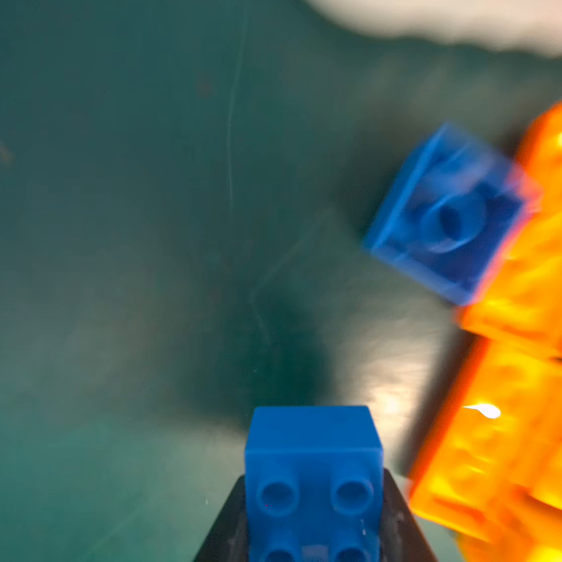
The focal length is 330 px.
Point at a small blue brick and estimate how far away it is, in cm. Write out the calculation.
Pixel: (313, 448)
Edges: (245, 484), (382, 484)
Size in the image = 382 - 245 = 137 px
Actual size ≈ 3.2 cm
Depth = focal length · actual size / size in the image = 330 · 3.2 / 137 = 7.7 cm
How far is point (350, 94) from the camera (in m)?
0.101
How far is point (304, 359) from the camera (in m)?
0.119
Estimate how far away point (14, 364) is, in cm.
11.8
